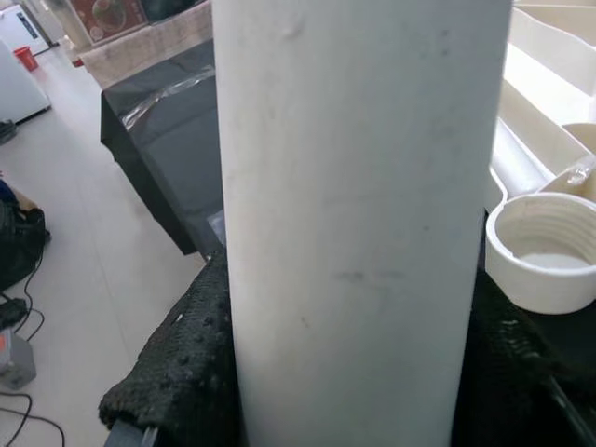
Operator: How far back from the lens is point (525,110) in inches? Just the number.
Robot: 11.1
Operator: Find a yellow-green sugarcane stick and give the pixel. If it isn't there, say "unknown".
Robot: unknown
